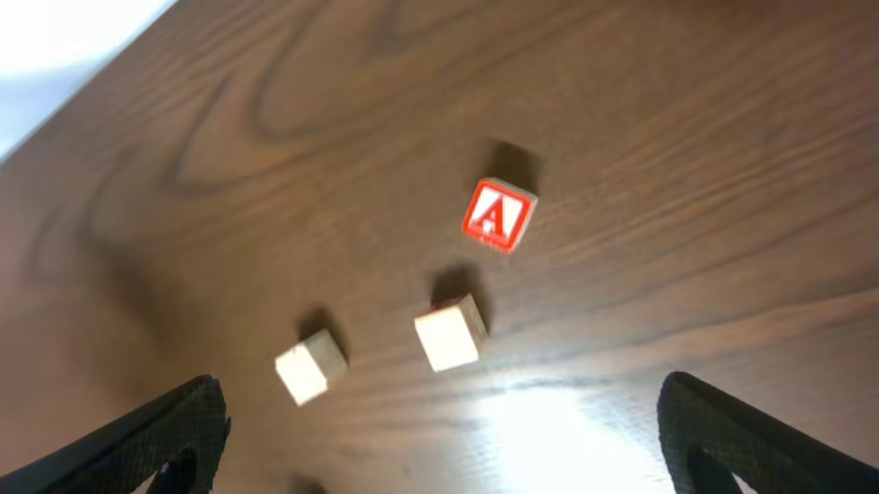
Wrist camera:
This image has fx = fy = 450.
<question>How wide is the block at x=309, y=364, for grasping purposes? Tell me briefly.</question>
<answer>Somewhere near 1.6 inches.</answer>
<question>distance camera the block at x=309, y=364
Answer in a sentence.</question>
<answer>Its depth is about 11.2 inches.</answer>
